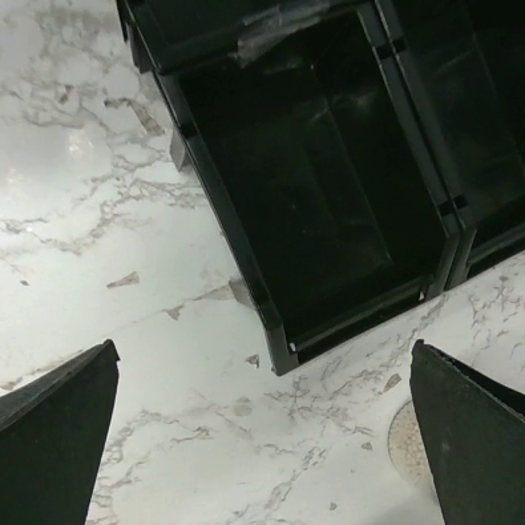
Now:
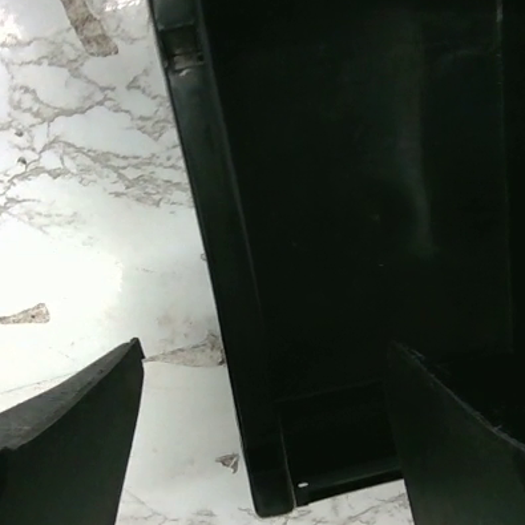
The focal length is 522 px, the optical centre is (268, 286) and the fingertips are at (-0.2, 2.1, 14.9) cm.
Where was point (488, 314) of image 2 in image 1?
[376, 248]
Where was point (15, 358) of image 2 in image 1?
[121, 307]
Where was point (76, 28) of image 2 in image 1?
[143, 124]
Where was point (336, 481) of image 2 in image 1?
[314, 338]
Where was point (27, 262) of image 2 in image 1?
[125, 248]
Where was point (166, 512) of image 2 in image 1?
[219, 402]
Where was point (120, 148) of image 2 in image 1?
[170, 180]
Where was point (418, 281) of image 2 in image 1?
[331, 235]
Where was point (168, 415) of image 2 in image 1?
[213, 333]
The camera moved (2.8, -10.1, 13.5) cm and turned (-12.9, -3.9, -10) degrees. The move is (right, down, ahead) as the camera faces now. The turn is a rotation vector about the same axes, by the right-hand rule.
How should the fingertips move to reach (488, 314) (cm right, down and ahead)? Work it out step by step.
Same point in image 1: (376, 248)
Lens distortion: small
Corrected for the turn = (376, 248) rotated by (12.9, 3.9, 10) degrees = (435, 149)
Parallax in y = 149 - 314 = -165 px
Pixels from centre = 149 - 286 = -137 px
Depth = (focal length * move down - pixels from centre * move ahead) / parallax = (522 * (-10.1) - (-137) * 13.5) / (-165) = (-5272.2 - (-1849.5)) / (-165) = -3422.7 / (-165) = 20.7 cm
Right of the camera = (x - centre x) * depth / focal length = (488 - 268) * 20.7 / 522 = 8.7 cm
Down from the camera = (y - centre y) * depth / focal length = (314 - 286) * 20.7 / 522 = 1.1 cm
Offset = (right, down, depth) - fingertips = (8.7, 1.1, 20.7) - (-0.2, 2.1, 14.9) = (8.9, -1.0, 5.8) cm
Would closing now pinch that exact spot? no
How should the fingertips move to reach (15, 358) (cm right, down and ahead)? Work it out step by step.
Same point in image 1: (121, 307)
Lens distortion: small
Corrected for the turn = (121, 307) rotated by (12.9, 3.9, 10) degrees = (165, 166)
Parallax in y = 166 - 358 = -192 px
Pixels from centre = 166 - 286 = -120 px
Depth = (focal length * move down - pixels from centre * move ahead) / parallax = (522 * (-10.1) - (-120) * 13.5) / (-192) = (-5272.2 - (-1620)) / (-192) = -3652.2 / (-192) = 19.0 cm
Right of the camera = (x - centre x) * depth / focal length = (15 - 268) * 19.0 / 522 = -9.2 cm
Down from the camera = (y - centre y) * depth / focal length = (358 - 286) * 19.0 / 522 = 2.6 cm
Offset = (right, down, depth) - fingertips = (-9.2, 2.6, 19.0) - (-0.2, 2.1, 14.9) = (-9.0, 0.5, 4.1) cm
Would closing now pinch that exact spot? no
